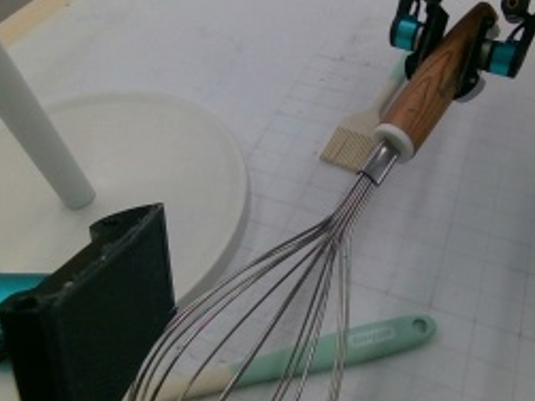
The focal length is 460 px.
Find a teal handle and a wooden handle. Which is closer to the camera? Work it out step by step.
Teal handle: at (384, 338), depth: about 23.3 cm
Wooden handle: at (412, 116), depth: about 19.8 cm
Depths: 19.8 < 23.3
Closer to the camera: wooden handle
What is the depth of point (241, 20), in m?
0.431
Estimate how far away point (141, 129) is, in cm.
32.5
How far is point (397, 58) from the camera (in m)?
0.392
